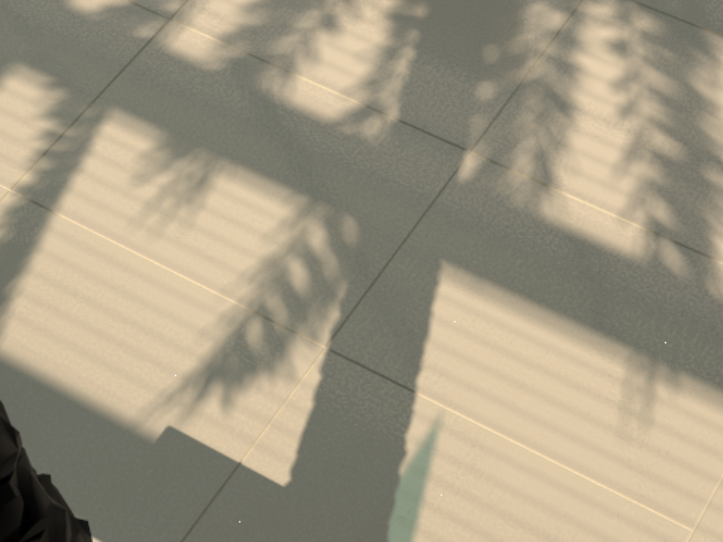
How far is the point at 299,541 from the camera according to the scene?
3332mm

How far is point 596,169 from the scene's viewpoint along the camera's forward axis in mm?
3999

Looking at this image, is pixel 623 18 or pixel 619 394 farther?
pixel 623 18

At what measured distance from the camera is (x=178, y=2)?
4523 mm

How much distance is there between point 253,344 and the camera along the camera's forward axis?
12.2ft

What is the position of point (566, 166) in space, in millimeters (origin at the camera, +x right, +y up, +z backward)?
(626, 312, -4014)

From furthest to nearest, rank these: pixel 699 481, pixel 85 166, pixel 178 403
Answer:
pixel 85 166
pixel 178 403
pixel 699 481

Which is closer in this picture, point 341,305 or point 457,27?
point 341,305

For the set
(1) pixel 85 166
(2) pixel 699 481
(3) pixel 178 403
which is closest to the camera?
(2) pixel 699 481

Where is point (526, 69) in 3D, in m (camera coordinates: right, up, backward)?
(0.53, 0.63, -4.26)

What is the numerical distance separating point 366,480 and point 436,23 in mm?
1680

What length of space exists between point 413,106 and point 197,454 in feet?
4.45

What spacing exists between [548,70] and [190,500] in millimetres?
1819

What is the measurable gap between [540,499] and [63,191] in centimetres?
175

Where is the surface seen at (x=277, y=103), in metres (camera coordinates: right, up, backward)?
(-0.26, 0.51, -4.23)

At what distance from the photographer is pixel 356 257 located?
3861 millimetres

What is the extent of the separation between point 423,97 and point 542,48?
0.43 meters

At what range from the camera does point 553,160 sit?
4.03 meters

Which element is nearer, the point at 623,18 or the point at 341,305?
the point at 341,305

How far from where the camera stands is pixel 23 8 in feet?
14.9

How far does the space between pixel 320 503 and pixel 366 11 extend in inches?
70.8

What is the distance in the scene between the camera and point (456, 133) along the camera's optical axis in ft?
13.5

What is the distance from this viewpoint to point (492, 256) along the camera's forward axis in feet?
12.6
